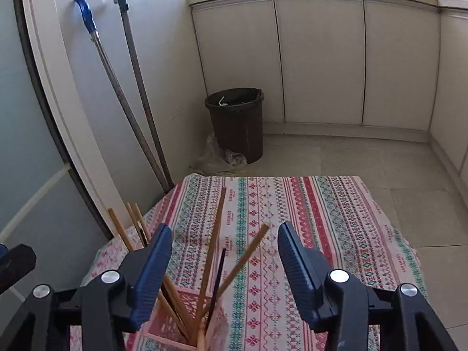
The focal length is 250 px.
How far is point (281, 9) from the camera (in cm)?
89.8
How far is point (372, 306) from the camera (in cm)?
5.9
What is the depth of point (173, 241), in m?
0.478
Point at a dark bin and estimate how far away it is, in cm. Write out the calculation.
Position in the image: (237, 119)
Opposite edges: (213, 125), (262, 125)
Size in pixels = 262 - 213 = 49 px
True size ≈ 21.2 cm
Depth = focal length * true size / size in pixels = 250 * 21.2 / 49 = 108.2 cm
